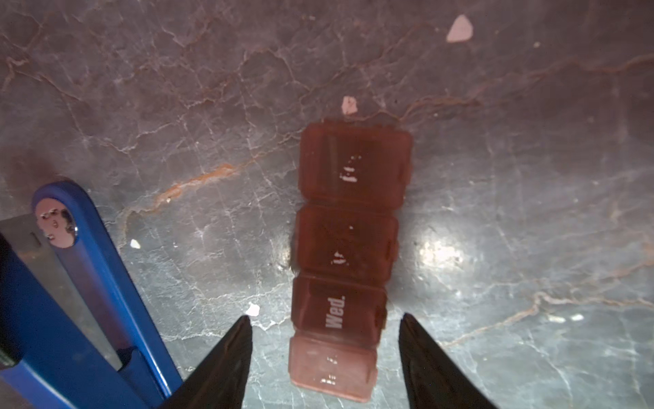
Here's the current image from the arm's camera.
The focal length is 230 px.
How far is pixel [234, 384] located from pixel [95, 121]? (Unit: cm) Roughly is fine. roughly 14 centimetres
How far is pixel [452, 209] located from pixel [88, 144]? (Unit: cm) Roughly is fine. roughly 19 centimetres
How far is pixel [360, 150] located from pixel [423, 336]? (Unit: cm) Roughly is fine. roughly 6 centimetres
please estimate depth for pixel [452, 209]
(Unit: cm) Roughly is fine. It's 10 centimetres away.
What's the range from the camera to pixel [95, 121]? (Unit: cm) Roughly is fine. Estimated at 12 centimetres.
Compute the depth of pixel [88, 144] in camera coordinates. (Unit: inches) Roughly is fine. 5 inches from the camera.
